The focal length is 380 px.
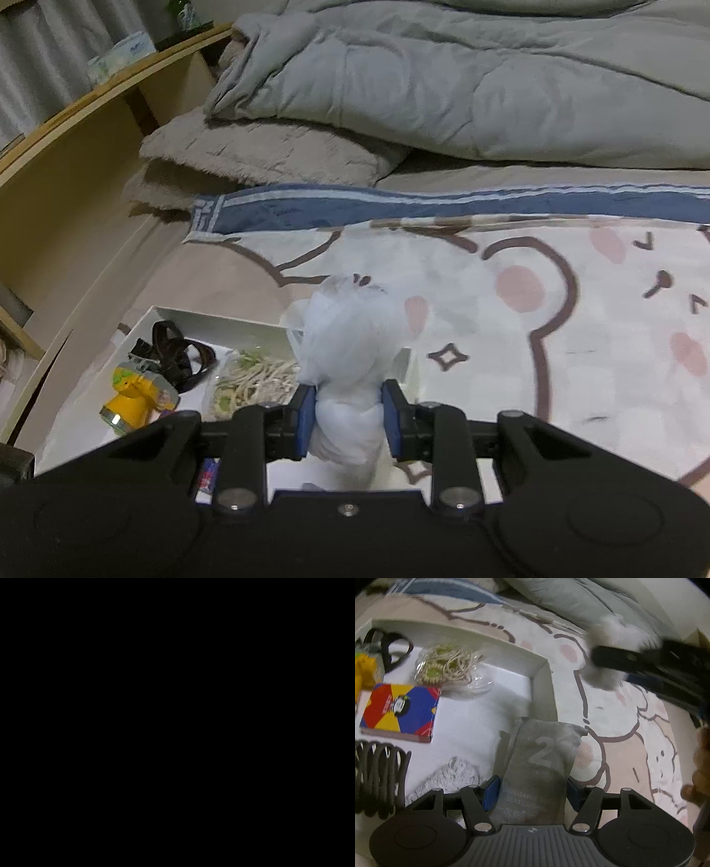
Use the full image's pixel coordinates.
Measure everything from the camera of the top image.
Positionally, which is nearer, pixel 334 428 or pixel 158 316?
pixel 334 428

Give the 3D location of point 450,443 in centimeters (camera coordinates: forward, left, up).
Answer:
(7.8, -2.1, -3.4)

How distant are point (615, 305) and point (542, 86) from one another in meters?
0.35

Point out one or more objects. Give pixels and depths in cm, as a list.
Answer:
- bear-print sheet [599, 350]: 26.1 cm
- white crumpled bag [349, 344]: 12.9 cm

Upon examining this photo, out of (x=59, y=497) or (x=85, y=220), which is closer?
(x=59, y=497)

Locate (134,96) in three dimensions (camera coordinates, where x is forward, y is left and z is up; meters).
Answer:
(0.824, 0.603, 0.531)

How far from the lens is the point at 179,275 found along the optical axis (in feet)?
1.57

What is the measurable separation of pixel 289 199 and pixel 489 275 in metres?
0.30

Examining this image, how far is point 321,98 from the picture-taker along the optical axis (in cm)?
49.0

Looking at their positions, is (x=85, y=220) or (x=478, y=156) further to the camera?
(x=85, y=220)

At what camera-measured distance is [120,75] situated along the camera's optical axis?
552 millimetres

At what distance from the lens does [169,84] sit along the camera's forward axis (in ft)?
2.62

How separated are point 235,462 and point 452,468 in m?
0.04

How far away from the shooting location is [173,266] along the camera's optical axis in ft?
1.61

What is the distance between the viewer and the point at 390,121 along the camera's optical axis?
49.7 cm

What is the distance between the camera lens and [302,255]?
0.45 m

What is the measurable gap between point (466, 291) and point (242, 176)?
1.195 ft

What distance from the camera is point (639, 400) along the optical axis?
0.724 feet
